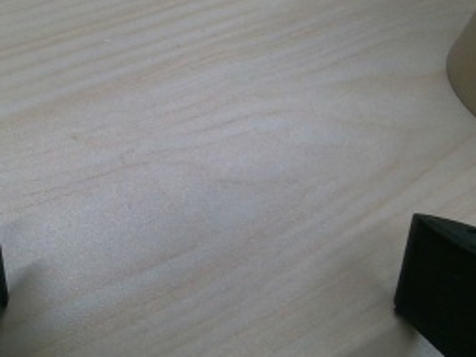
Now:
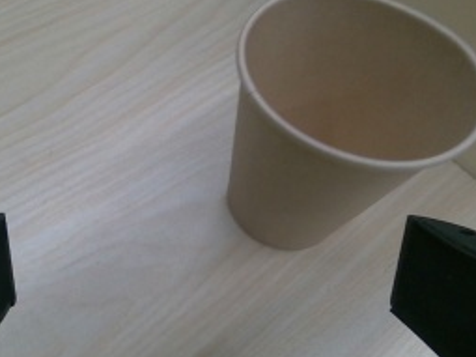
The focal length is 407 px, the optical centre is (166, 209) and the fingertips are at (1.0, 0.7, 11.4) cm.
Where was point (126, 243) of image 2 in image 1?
[296, 111]
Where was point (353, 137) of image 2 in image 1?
out of view
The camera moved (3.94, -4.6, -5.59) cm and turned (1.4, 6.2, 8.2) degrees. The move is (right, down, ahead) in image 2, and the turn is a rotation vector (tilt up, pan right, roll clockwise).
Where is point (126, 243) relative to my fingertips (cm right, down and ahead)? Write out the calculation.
In image 1: (296, 111)
Lens distortion: small
Corrected for the turn = (296, 111) rotated by (-1.4, -6.2, -8.2) degrees = (234, 110)
Parallax in y = 110 - 243 = -133 px
Pixels from centre = 110 - 209 = -99 px
Depth = (focal length × move down - pixels from centre × move ahead) / parallax = (407 × (-4.6) - (-99) × (-5.59)) / (-133) = (-1872.2 - 553.41) / (-133) = -2425.61 / (-133) = 18.2 cm
Right of the camera = (x - centre x) × depth / focal length = (126 - 166) × 18.2 / 407 = -1.8 cm
Down from the camera = (y - centre y) × depth / focal length = (243 - 209) × 18.2 / 407 = 1.5 cm
From the fingertips = (right, down, depth) - fingertips = (-1.8, 1.5, 18.2) - (1.0, 0.7, 11.4) = (-2.8, 0.8, 6.8) cm
Would closing now pinch that exact spot? no
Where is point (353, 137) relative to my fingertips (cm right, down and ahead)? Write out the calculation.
In image 1: out of view, so can't triangulate
Estimated depth ≈ 17.6 cm
Right of the camera = (x - centre x) × depth / focal length = (353 - 166) × 17.6 / 407 = 8.1 cm
Down from the camera = (y - centre y) × depth / focal length = (137 - 209) × 17.6 / 407 = -3.1 cm
From the fingertips = (right, down, depth) - fingertips = (8.1, -3.1, 17.6) - (1.0, 0.7, 11.4) = (7.1, -3.8, 6.2) cm
Would closing now pinch that exact spot? no
